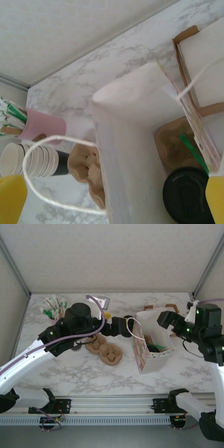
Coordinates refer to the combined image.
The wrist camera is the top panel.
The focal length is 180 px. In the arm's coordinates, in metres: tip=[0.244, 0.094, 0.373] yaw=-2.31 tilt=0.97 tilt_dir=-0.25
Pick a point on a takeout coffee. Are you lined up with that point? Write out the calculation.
Takeout coffee: at (185, 193)
Spot straight below the gripper: (218, 187)
Error right in the picture: about -0.028 m
Error up in the picture: about -0.009 m
Picture right, in the arm's axes = (cos(yaw), sin(yaw)) = (cos(-2.31), sin(-2.31)) = (-0.674, -0.739)
Picture up, in the arm's axes = (-sin(yaw), cos(yaw)) = (0.739, -0.674)
Move = error right * picture right + error up * picture up = -0.028 * (-0.674, -0.739) + (-0.009) * (0.739, -0.674) = (0.012, 0.027) m
Target = tip + move = (0.244, 0.094) + (0.012, 0.027) = (0.256, 0.121) m
Distance to move = sqrt(0.012^2 + 0.027^2) = 0.030 m
Lined up (within 0.02 m)? 0.030 >= 0.02, so no
